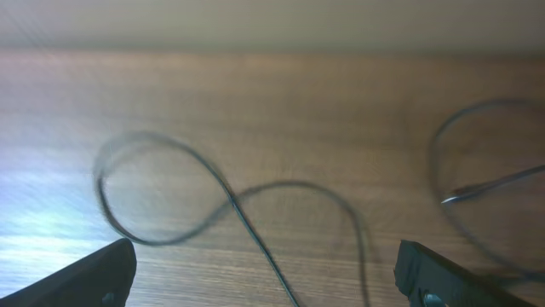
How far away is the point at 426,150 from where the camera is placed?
29.4cm

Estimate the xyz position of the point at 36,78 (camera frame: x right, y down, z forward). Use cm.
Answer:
(-28.1, -8.9, 32.9)

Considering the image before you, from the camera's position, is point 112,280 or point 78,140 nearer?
point 112,280

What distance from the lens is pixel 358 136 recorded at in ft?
0.98

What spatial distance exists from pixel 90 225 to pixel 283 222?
18.3 cm

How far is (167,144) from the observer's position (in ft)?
0.97

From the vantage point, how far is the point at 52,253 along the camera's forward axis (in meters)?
0.25

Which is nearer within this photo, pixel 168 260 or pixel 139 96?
pixel 168 260

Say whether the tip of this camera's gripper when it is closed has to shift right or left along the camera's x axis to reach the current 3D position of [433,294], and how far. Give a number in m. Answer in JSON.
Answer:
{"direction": "right", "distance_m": 0.047}

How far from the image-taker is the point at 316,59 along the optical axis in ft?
1.13

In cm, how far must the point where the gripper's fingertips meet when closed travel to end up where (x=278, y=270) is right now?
16.6

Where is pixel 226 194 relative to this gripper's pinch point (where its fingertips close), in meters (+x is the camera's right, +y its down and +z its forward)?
(-0.043, 0.006, 0.178)

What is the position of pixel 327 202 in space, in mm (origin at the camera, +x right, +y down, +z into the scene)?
(56, 49, 270)

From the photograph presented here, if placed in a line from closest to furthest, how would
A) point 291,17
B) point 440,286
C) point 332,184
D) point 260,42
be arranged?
point 440,286, point 332,184, point 291,17, point 260,42

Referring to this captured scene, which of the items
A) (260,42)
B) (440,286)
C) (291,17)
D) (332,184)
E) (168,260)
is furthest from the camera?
(260,42)

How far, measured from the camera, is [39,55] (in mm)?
343

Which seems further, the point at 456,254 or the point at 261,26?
the point at 261,26

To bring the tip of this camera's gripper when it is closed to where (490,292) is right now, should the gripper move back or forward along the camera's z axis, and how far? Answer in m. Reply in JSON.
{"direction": "back", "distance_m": 0.034}

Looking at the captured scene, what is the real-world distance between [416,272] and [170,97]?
0.987ft

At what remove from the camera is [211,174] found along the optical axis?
0.28 meters

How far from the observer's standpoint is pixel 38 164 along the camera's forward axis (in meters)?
0.28

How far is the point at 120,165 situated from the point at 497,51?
1.557 feet

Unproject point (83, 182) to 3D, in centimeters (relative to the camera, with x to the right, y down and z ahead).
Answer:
(-18.8, 3.0, 27.7)

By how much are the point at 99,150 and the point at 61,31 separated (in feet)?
0.57

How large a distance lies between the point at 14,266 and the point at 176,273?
0.476ft

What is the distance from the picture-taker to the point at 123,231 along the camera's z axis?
258mm

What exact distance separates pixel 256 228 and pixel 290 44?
0.761 feet
